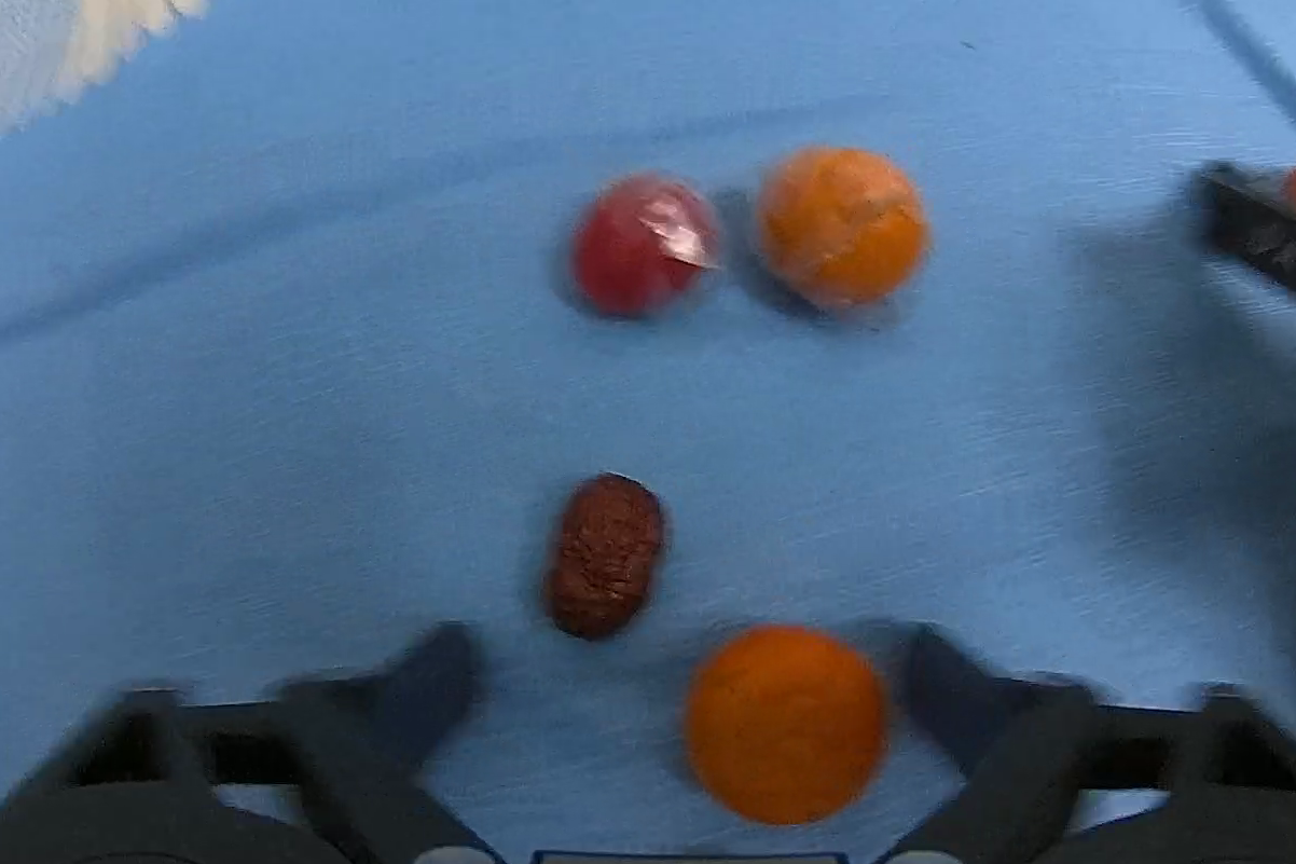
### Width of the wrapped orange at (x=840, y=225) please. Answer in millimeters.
37 mm

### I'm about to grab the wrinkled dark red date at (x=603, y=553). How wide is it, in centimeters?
2.3 cm

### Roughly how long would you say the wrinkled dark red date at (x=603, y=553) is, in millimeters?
32 mm

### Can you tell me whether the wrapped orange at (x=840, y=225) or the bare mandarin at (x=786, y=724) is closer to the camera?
the bare mandarin

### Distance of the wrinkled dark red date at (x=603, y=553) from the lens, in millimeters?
150 mm

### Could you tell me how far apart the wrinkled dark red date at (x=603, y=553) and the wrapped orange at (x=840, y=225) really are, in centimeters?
8.4 cm

